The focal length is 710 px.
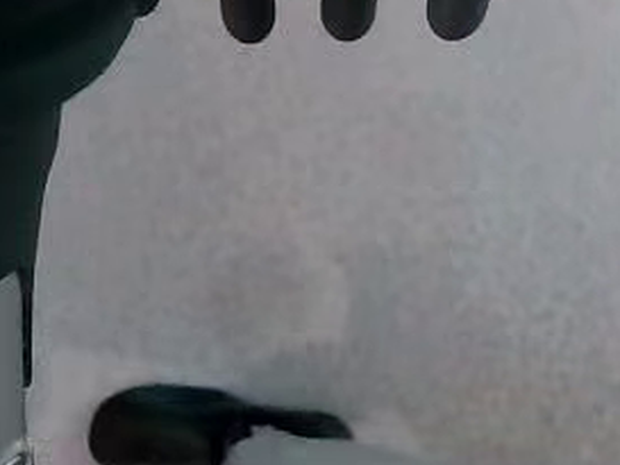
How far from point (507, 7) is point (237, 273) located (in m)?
0.320

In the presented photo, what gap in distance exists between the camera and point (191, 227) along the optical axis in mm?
572

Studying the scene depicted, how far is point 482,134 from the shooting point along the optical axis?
0.585m

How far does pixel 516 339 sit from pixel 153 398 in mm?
278

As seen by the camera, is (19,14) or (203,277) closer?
(19,14)

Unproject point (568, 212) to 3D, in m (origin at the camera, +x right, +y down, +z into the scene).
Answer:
(0.203, -0.017, 0.574)

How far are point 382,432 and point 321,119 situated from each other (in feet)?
0.819

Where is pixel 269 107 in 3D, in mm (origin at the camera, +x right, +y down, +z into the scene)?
(-34, -105, 589)

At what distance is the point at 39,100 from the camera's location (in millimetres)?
78

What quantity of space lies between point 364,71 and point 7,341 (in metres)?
0.518

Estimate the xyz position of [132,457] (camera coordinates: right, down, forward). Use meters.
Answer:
(-0.129, 0.163, 0.526)

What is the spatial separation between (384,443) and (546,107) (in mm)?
296

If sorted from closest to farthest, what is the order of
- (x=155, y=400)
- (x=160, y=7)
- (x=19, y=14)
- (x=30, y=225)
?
(x=19, y=14), (x=30, y=225), (x=155, y=400), (x=160, y=7)

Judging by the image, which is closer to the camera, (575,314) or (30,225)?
(30,225)

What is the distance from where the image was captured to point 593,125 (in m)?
0.587

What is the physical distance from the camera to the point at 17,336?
0.377ft

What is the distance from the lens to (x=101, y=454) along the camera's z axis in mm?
529

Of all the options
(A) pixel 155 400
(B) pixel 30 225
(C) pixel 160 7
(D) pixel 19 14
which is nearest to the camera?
(D) pixel 19 14

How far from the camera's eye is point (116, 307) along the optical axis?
561mm

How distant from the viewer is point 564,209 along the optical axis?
22.61 inches

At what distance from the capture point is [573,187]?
57.7 centimetres

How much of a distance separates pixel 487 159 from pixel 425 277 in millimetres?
109
